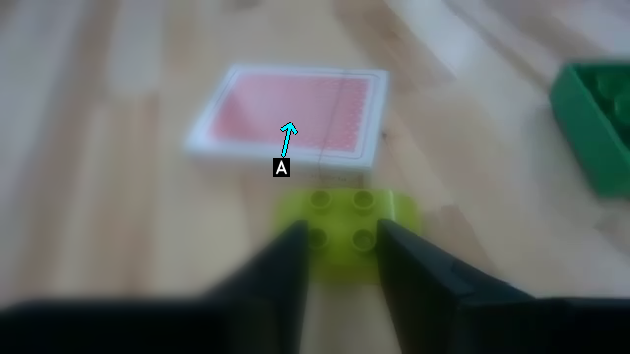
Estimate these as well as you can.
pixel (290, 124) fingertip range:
69 mm
